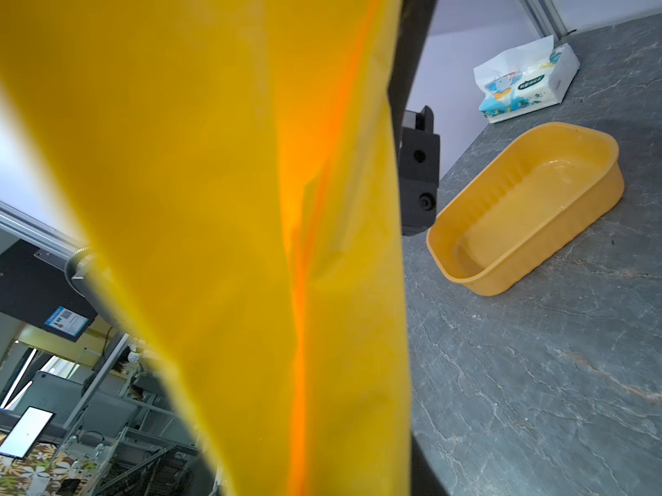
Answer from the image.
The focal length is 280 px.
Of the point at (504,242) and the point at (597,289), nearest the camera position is the point at (597,289).
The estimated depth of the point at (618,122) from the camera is 14.5 in.
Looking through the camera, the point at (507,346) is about 13.6 in away.
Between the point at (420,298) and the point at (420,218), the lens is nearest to the point at (420,218).
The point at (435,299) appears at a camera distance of 18.8 in.
